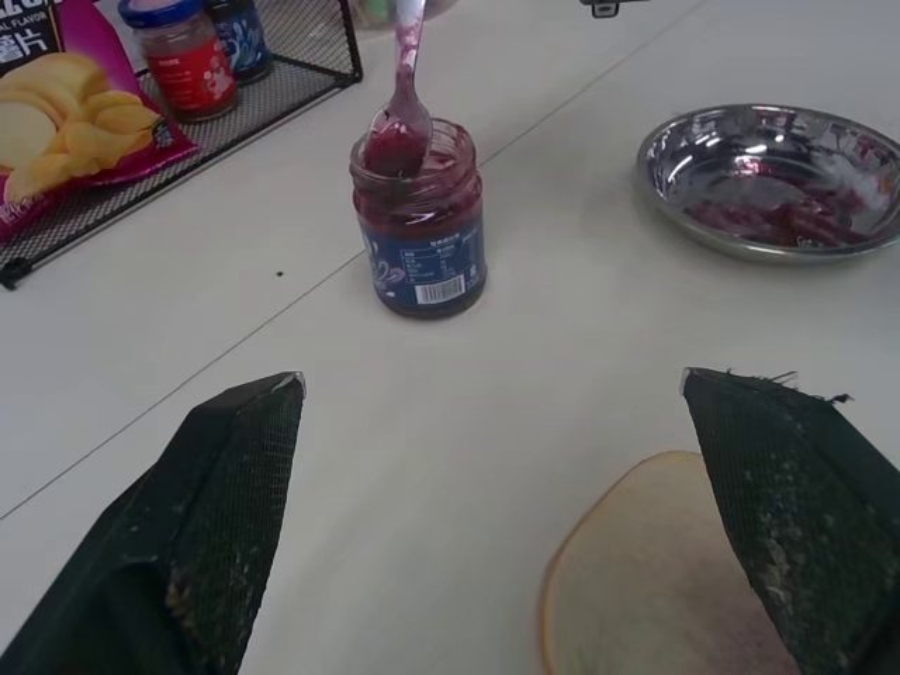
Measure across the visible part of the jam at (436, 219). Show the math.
Physical span ≈ 5.3 cm
Endpoints: (363, 234), (481, 210)
Apparent span = √((481 - 363)² + (234 - 210)²) = 120 px
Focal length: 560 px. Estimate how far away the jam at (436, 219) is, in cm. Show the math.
Distance from the camera = focal length × physical span / apparent span = 560 × 5.3 / 120 = 24.7 cm
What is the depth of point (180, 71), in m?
0.398
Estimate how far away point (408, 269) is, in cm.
24.8
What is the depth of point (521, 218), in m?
0.319
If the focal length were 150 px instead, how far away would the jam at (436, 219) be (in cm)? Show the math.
Distance from the camera = focal length × physical span / apparent span = 150 × 5.3 / 120 = 6.6 cm
